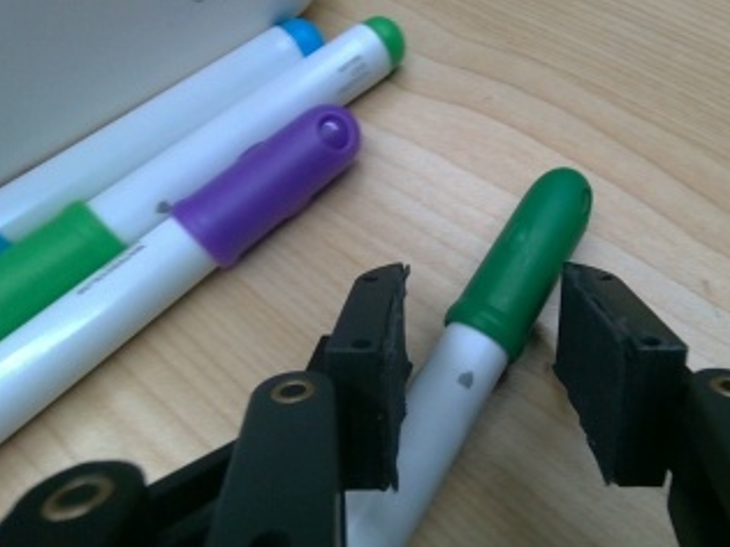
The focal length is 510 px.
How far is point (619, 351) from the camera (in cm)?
6.8
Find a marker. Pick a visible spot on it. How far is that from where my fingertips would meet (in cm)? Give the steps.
Where the fingertips would meet: pixel (481, 298), depth ≈ 11.2 cm
Marker: pixel (8, 385), depth ≈ 9.3 cm
Ahead = object depth − fingertip depth = 9.3 − 11.2 = -1.9 cm
Right of the fingertips ≈ -9.0 cm
Down from the fingertips ≈ 1.5 cm
Distance = √(ahead² + right² + down²) = √((-1.9)² + (-9.0)² + 1.5²) = 9.3 cm
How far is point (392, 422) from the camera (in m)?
0.072
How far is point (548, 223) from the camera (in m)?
0.096
